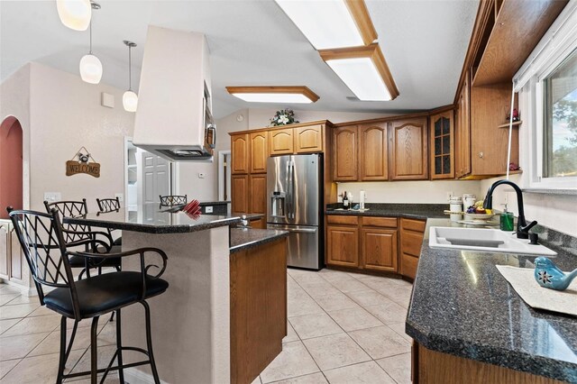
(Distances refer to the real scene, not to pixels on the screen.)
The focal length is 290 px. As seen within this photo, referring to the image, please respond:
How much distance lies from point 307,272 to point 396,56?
9.82ft

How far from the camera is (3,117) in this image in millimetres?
3793

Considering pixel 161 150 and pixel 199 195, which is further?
pixel 199 195

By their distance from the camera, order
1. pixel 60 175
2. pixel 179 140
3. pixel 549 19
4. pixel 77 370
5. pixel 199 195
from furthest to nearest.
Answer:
pixel 199 195 > pixel 60 175 > pixel 179 140 > pixel 77 370 > pixel 549 19

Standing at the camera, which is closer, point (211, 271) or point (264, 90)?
point (211, 271)

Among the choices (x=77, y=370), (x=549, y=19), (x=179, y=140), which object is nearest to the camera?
(x=549, y=19)

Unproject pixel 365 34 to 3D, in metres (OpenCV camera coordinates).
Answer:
(0.56, -1.13, 2.08)

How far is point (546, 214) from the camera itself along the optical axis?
157cm

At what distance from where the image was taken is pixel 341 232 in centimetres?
424

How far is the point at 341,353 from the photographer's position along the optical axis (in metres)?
2.12

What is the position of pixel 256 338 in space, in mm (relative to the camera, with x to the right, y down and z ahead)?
(-201, 921, 1816)

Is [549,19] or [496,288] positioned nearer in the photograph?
[496,288]

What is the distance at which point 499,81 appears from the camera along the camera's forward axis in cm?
213

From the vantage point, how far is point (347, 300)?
3119 millimetres

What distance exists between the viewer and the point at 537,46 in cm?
154

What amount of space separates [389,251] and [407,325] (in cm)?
348

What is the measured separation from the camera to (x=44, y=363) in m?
2.01

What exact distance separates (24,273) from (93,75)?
8.86 ft

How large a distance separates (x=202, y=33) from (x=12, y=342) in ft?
9.82

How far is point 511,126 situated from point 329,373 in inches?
81.5

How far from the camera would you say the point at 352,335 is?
237 cm

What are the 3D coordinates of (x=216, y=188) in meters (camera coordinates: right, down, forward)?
(-1.50, -0.07, 6.07)

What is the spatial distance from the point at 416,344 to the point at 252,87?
3.71 m
